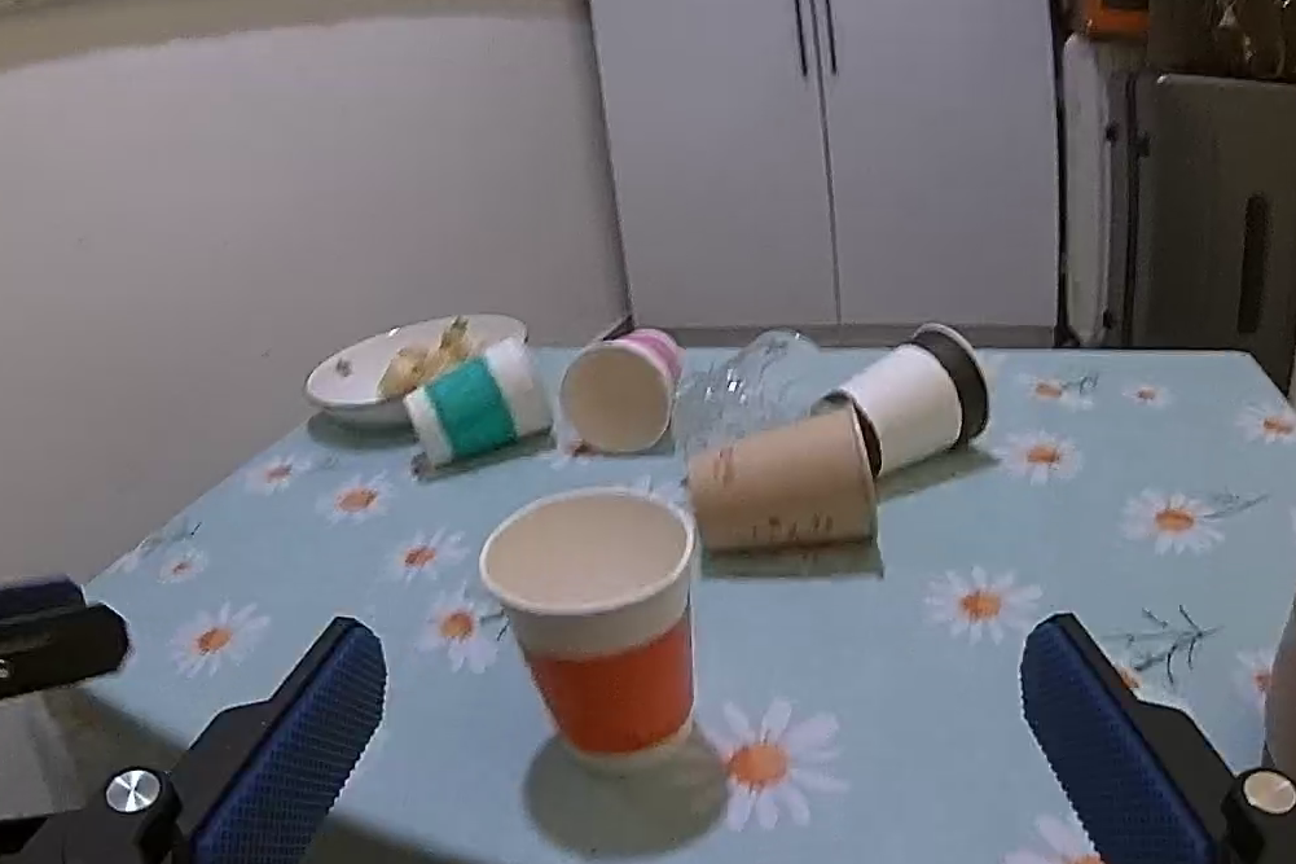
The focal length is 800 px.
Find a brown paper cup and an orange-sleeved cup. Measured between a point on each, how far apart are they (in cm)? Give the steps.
Brown paper cup: pixel (796, 486), depth ≈ 37.9 cm
Orange-sleeved cup: pixel (588, 574), depth ≈ 28.9 cm
Gap in the image plane ≈ 9.1 cm
Depth gap = 37.9 - 28.9 = 9.0 cm
Total distance = √(gap in the image plane² + depth gap²) = √(9.1² + 9.0²) = 12.8 cm
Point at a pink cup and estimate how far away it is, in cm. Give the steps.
Position in the image: (624, 381)
Edge pixels: (603, 451), (633, 332)
Apparent size = √((633 - 603)² + (451 - 332)²) = 123 px
Physical size ≈ 8.4 cm
Depth = focal length × physical size / apparent size = 800 × 8.4 / 123 = 54.6 cm
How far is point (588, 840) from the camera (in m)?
0.25
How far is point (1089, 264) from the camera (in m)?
1.44
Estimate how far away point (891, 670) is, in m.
0.32
